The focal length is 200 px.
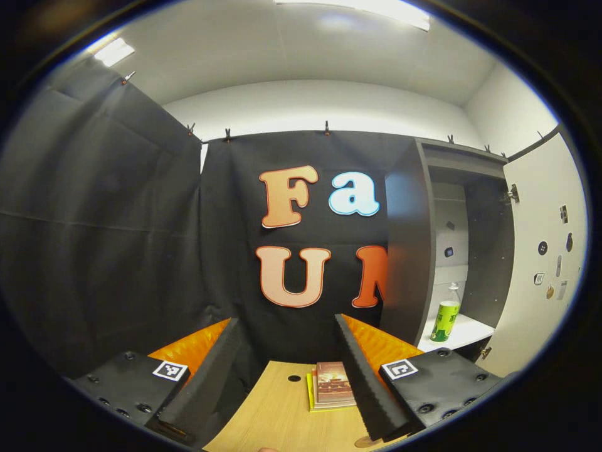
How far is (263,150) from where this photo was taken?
964 mm

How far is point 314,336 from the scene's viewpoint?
799 millimetres

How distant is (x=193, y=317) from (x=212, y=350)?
2.676 feet

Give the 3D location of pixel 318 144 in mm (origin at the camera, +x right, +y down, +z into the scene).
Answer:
(96, -481, 962)

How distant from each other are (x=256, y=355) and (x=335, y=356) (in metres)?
0.43

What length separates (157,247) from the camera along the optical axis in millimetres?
597

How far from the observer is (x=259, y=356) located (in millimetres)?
850

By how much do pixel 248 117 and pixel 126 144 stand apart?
1.56 m

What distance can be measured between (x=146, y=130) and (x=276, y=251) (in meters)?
0.83

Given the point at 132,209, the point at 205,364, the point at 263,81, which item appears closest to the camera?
the point at 205,364

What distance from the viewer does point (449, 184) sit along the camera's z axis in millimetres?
679

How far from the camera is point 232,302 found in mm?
875

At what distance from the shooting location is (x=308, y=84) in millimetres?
1726

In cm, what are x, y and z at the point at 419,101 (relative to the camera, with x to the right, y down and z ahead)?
(134.3, -154.5, 149.4)

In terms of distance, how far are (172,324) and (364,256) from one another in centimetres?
85.7

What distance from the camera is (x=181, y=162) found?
2.524 ft

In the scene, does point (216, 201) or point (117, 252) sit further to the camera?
point (216, 201)

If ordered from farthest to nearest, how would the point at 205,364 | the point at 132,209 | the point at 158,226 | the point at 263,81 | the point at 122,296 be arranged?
the point at 263,81 → the point at 158,226 → the point at 132,209 → the point at 122,296 → the point at 205,364

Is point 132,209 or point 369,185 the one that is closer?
point 132,209

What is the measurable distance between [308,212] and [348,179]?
0.27 meters

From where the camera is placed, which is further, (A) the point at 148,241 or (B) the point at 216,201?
(B) the point at 216,201

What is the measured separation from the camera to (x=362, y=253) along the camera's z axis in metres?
0.83

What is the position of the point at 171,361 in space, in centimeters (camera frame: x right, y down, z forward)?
(-6.9, 8.4, 6.7)
